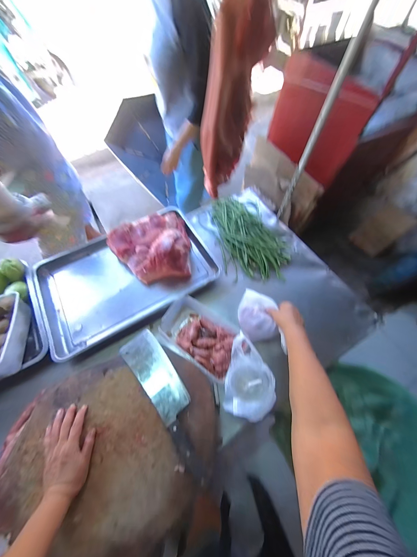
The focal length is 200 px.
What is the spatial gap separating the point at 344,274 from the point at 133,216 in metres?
1.969

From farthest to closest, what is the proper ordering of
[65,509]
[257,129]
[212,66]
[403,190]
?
[257,129] > [403,190] > [65,509] > [212,66]

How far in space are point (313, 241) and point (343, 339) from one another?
1457 millimetres

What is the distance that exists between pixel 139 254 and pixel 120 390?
1.383ft

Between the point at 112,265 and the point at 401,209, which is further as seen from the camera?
the point at 401,209

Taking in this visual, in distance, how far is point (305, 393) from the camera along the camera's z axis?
365 millimetres

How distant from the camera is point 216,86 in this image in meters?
0.340

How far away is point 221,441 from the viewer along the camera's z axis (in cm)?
54.2

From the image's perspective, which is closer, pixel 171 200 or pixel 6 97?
pixel 6 97

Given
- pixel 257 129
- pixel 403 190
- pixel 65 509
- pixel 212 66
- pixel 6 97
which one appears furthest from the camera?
pixel 257 129

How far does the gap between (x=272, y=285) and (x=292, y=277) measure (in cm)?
7.9

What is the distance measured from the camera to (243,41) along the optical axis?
0.327 meters

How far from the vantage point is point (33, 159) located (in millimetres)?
755

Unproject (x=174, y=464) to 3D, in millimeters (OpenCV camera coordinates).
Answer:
(-74, 407, 449)

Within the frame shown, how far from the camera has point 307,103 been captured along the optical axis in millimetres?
1176

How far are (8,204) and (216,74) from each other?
398 millimetres

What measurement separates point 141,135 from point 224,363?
1.881 meters

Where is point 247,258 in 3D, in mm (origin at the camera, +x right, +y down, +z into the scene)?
(149, -77, 774)

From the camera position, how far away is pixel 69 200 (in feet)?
3.076

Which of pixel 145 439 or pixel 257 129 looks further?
pixel 257 129

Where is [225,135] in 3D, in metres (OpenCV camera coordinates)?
(0.033, -0.276, 0.395)

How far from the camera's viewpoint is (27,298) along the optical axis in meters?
0.678

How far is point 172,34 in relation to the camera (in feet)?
2.470
